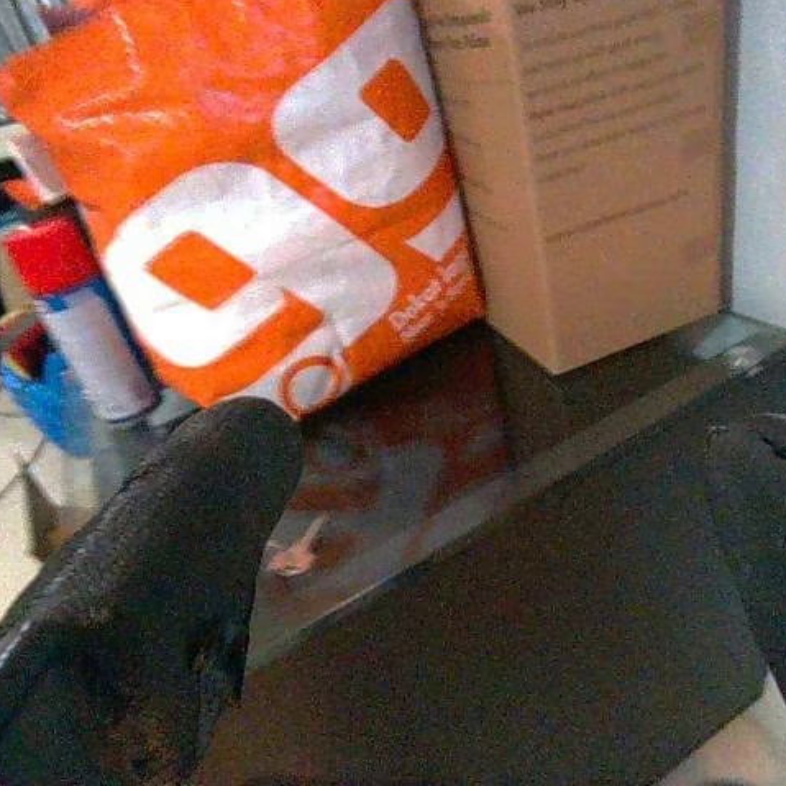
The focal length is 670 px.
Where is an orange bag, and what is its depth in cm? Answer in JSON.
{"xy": [261, 196], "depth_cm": 49.4}
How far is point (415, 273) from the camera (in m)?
0.58
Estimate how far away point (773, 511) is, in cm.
8.0
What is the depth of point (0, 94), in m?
0.46
